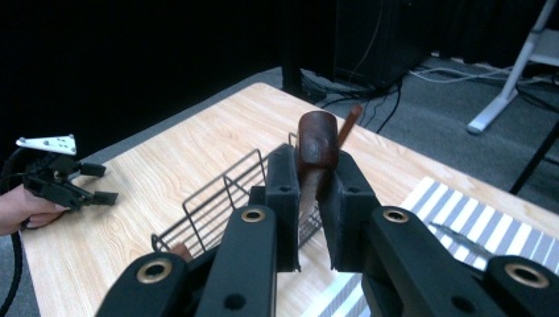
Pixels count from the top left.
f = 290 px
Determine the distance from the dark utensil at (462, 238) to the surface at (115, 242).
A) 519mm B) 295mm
A)
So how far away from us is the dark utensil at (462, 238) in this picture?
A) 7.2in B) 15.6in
B)
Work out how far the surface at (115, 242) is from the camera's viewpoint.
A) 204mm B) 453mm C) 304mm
B)
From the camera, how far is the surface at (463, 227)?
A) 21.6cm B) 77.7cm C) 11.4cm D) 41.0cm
D)
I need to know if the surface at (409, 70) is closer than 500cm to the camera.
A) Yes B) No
A)
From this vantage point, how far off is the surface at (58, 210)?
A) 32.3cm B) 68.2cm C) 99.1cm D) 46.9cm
D)
